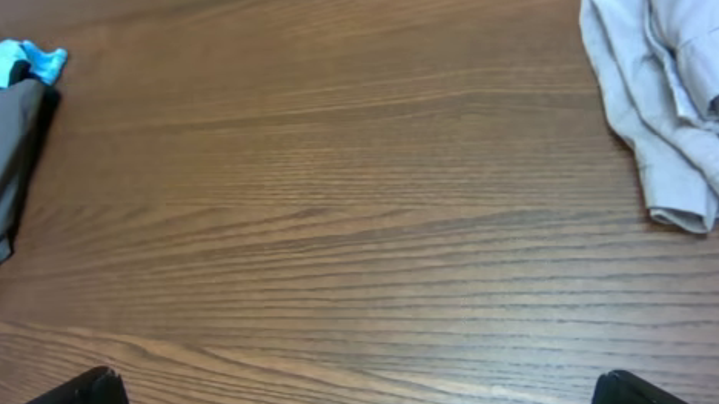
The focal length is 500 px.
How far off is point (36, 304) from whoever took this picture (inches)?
I'd say 18.6 in.
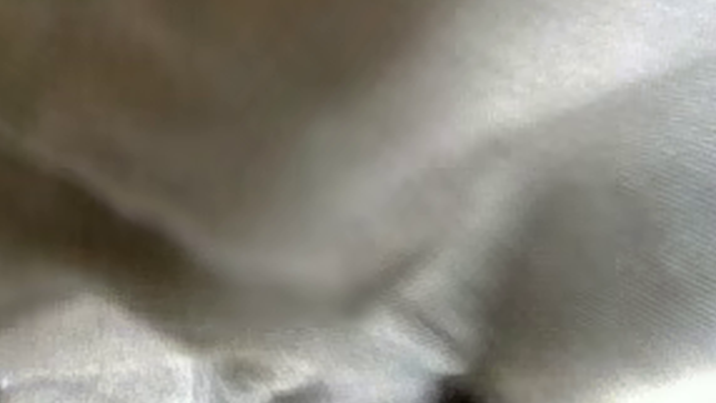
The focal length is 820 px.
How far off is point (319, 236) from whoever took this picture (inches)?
I'd say 3.4 in.
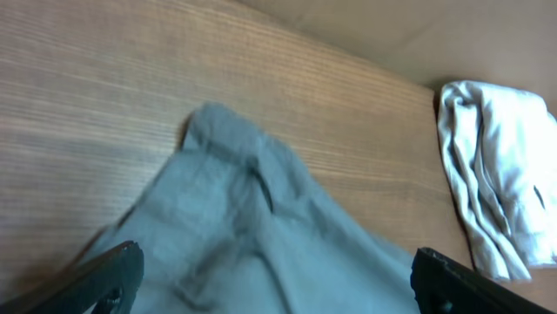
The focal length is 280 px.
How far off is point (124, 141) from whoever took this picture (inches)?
I'd say 7.8 in.
